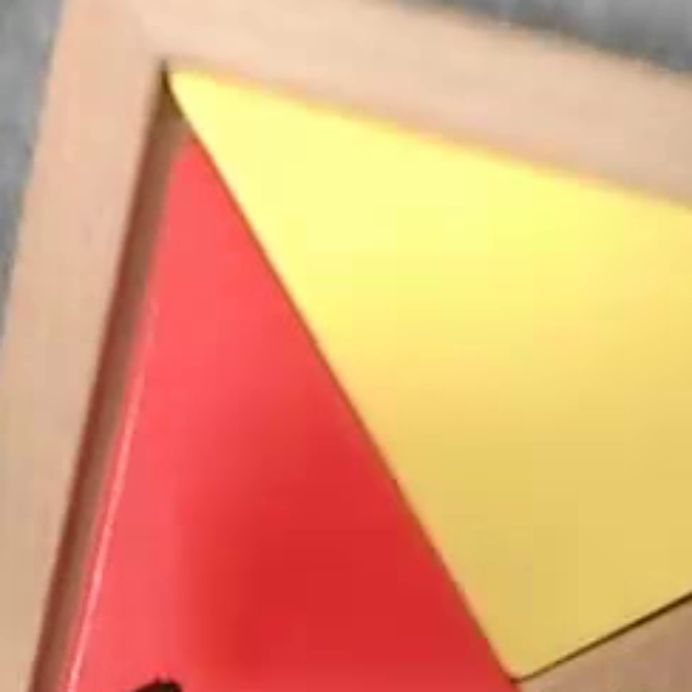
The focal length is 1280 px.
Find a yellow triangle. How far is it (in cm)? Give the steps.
Location: (616, 389)
Edge pixels: (539, 668), (665, 203)
Size in pixels = sqrt((665 - 539)**2 + (668 - 203)**2) = 482 px
Physical size ~ 5.0 cm
Distance = focal length * physical size / size in pixels = 1280 * 5.0 / 482 = 13.3 cm
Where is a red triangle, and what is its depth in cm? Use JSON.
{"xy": [265, 574], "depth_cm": 14.1}
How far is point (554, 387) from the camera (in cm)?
13.1
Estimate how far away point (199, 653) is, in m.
0.14
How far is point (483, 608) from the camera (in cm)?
13.8
